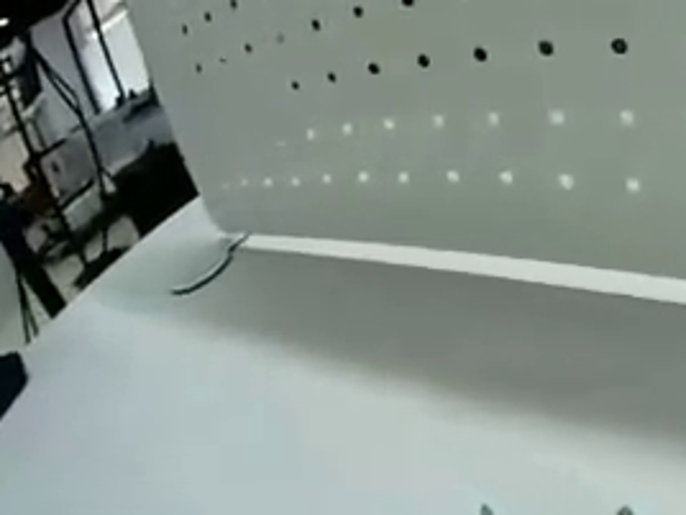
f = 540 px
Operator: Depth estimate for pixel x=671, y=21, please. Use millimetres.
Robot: about 132 mm
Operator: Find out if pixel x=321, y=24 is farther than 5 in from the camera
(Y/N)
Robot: Y
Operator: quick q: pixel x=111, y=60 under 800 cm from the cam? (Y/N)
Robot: Y
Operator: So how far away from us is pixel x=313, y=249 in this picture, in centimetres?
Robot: about 32.7 cm
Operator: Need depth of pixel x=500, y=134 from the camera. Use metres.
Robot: about 0.199 m
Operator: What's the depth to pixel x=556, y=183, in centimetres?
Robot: about 19.4 cm
